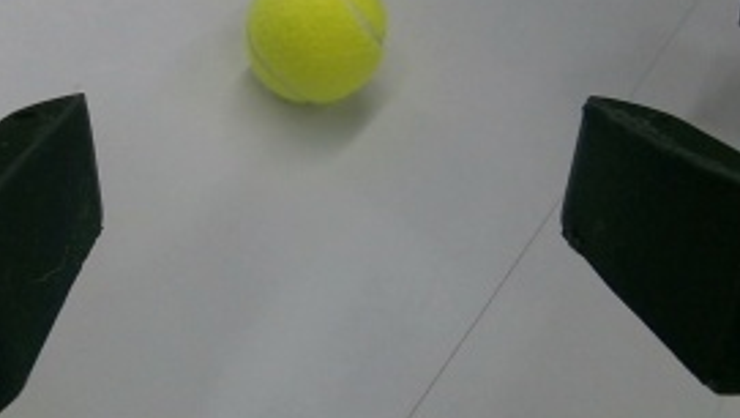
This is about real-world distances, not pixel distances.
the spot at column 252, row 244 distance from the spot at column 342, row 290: 0.042 metres.
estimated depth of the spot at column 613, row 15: 0.395 metres.
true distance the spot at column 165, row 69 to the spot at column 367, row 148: 0.109 metres.
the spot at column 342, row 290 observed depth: 0.242 metres.
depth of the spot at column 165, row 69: 0.286 metres.
